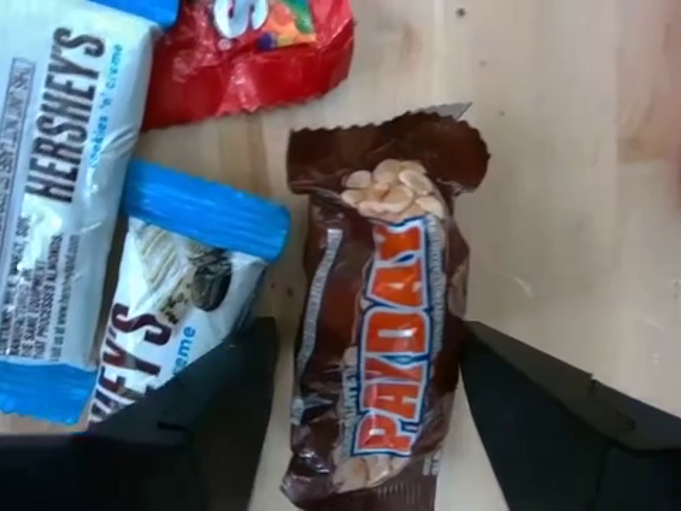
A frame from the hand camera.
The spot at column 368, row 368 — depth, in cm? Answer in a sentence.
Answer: Its depth is about 8.5 cm.
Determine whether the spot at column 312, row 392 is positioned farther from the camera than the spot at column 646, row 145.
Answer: No.
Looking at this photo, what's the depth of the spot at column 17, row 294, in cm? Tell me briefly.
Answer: 8.5 cm from the camera.
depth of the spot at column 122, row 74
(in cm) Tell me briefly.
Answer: Approximately 8.3 cm.
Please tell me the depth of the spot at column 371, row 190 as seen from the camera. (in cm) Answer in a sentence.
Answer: I'd say 8.4 cm.
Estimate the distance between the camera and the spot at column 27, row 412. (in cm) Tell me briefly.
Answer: Close to 9.0 cm.
